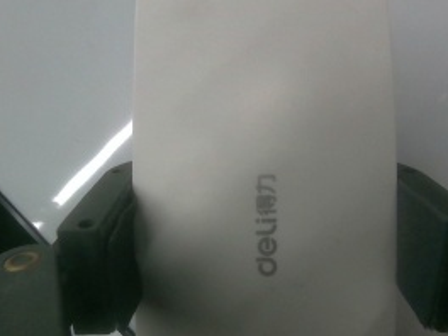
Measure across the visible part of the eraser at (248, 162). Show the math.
Physical size ≈ 6.2 cm
Opposite edges: (133, 162), (396, 162)
Size in pixels = 396 - 133 = 263 px
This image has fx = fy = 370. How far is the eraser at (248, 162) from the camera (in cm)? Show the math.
Distance from the camera = focal length × physical size / size in pixels = 370 × 6.2 / 263 = 8.7 cm
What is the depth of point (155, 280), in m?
0.09
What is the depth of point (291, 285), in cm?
8.5
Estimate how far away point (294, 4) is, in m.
0.09
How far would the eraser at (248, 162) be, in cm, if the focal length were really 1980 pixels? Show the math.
Distance from the camera = focal length × physical size / size in pixels = 1980 × 6.2 / 263 = 46.7 cm
